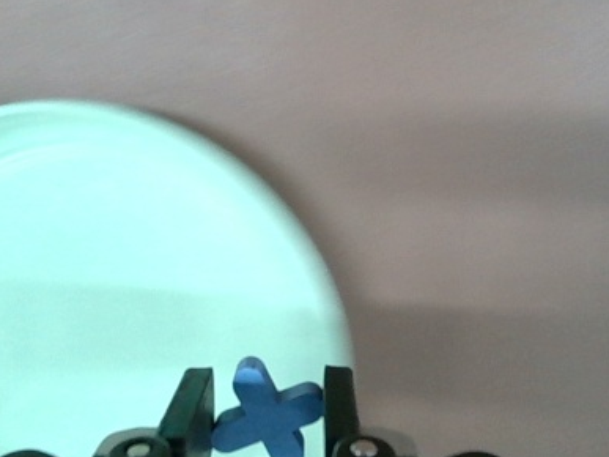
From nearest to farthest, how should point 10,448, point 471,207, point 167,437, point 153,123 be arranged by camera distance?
point 167,437 → point 153,123 → point 471,207 → point 10,448

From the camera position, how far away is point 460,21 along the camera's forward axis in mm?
210

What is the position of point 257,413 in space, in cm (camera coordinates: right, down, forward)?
(-1.2, 4.6, 15.4)

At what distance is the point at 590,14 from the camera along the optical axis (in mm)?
206

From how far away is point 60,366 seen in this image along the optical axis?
0.807 feet

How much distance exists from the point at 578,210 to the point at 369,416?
11.3 cm

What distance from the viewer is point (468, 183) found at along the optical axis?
0.222 meters

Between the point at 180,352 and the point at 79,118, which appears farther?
the point at 180,352

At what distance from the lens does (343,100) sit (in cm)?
21.9

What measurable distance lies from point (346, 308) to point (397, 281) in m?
0.022

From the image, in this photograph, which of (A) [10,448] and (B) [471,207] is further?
(A) [10,448]

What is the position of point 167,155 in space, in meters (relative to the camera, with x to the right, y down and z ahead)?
(-0.048, -0.026, 0.215)

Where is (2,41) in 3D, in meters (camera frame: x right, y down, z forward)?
(-0.114, -0.070, 0.224)

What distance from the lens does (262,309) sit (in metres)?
0.234

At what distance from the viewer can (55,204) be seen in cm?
23.1

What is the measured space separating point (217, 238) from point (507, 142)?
0.366 ft

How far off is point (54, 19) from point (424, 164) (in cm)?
14.7

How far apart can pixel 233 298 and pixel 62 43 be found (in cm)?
11.5

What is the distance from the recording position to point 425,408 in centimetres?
24.4

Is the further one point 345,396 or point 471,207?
point 471,207

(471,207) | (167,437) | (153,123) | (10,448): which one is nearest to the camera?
(167,437)

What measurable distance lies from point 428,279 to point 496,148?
0.054m

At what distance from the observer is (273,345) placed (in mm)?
235
